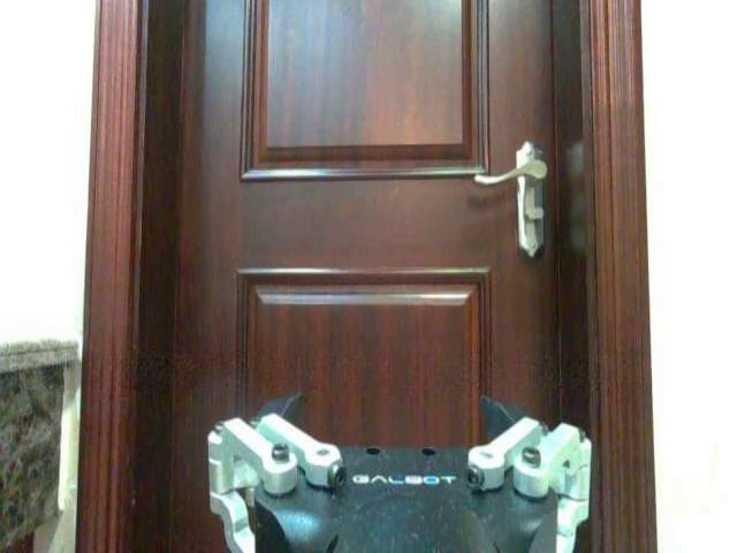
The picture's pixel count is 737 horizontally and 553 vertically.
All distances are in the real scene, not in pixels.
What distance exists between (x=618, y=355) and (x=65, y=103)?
0.888 meters

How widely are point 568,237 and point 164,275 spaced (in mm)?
669

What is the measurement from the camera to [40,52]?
59.6 centimetres

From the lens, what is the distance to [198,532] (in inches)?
24.99

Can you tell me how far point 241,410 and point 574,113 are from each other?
26.08 inches

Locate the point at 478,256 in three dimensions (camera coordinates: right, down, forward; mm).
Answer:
(174, -29, 636)

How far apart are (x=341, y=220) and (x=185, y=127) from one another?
1.041 ft

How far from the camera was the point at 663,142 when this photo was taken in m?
0.534

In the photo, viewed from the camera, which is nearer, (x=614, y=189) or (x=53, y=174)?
(x=614, y=189)

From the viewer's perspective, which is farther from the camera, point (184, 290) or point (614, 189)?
point (184, 290)

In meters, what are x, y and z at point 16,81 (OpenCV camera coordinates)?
(-0.586, -0.240, 0.594)

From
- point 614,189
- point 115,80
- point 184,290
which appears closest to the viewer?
point 614,189

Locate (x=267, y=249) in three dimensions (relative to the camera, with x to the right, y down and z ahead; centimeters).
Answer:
(-19.5, -4.0, 65.8)

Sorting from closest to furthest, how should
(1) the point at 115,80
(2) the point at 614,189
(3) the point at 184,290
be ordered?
(2) the point at 614,189, (1) the point at 115,80, (3) the point at 184,290

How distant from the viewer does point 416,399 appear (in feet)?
2.066

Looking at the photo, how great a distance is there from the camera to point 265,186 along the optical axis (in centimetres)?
66.5

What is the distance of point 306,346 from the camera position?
64.5cm

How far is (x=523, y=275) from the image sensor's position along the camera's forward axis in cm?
62.7

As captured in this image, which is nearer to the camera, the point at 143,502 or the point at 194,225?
the point at 143,502

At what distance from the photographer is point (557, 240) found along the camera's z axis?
618 mm

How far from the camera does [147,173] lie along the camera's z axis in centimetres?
58.1

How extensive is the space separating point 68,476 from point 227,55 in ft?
1.903

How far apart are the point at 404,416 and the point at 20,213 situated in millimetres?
660
